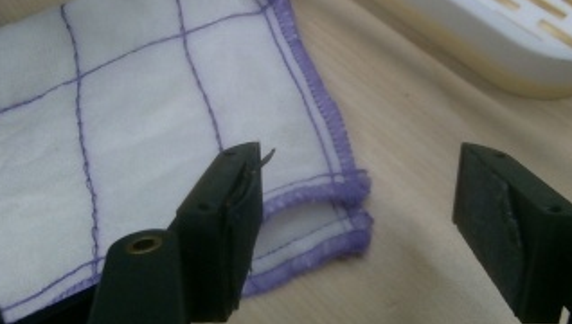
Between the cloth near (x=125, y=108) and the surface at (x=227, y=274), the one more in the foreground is the surface at (x=227, y=274).
